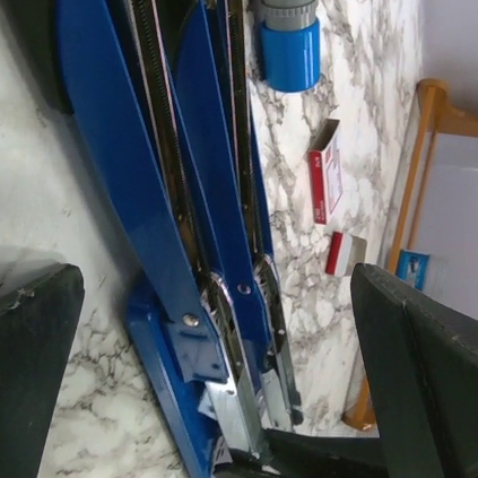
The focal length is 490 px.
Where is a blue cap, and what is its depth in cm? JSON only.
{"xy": [290, 48], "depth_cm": 22.2}
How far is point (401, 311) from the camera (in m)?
0.106
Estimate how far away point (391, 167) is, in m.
0.639
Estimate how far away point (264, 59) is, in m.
0.234
